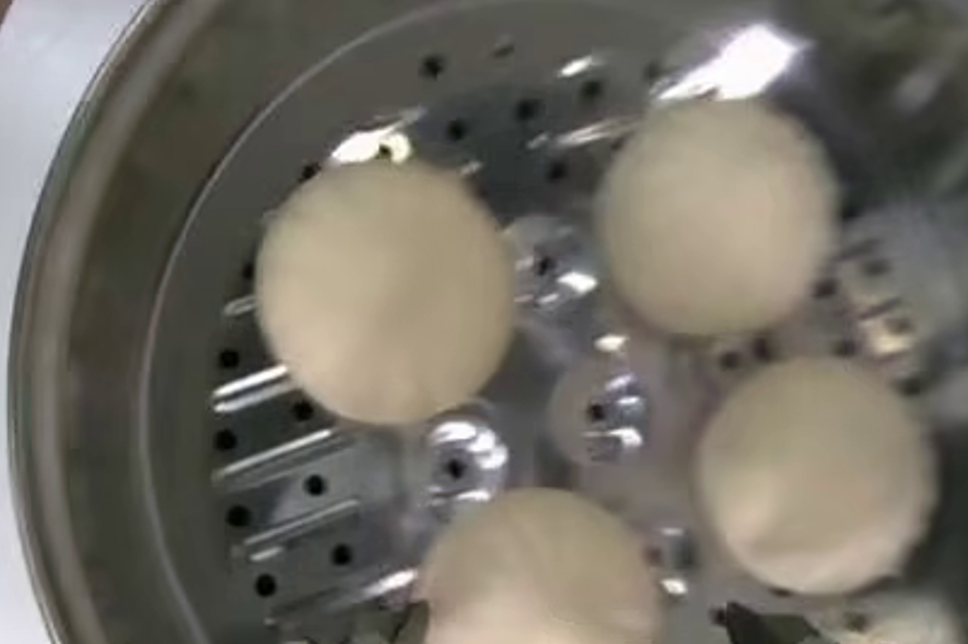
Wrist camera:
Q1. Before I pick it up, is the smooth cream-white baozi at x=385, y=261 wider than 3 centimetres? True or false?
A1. True

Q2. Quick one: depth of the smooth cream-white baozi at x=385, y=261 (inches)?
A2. 8.0

